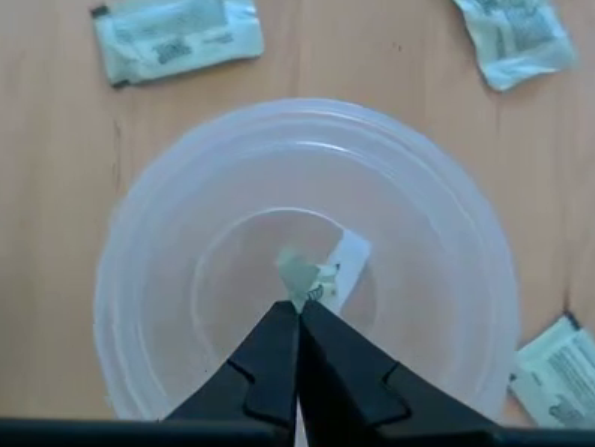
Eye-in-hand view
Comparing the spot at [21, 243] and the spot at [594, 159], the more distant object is the spot at [594, 159].
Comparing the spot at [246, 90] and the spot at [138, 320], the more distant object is the spot at [246, 90].
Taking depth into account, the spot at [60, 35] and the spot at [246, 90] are 74 mm apart.
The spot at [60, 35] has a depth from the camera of 176 mm.
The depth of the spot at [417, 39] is 192 mm.
